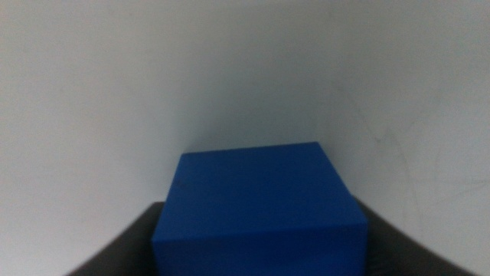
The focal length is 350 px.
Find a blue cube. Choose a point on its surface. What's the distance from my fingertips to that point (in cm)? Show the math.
Where the fingertips would meet: at (256, 228), depth: about 11.9 cm
Blue cube: at (262, 217), depth: about 9.4 cm
Forward = object depth - fingertip depth = 9.4 - 11.9 = -2.5 cm
Right of the fingertips: about 0.1 cm
Down from the fingertips: about -1.0 cm
Straight-line distance = sqrt(forward^2 + right^2 + down^2) = sqrt((-2.5)^2 + 0.1^2 + (-1.0)^2) = 2.7 cm
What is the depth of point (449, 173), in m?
0.138
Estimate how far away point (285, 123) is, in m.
0.127
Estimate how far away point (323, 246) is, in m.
0.091
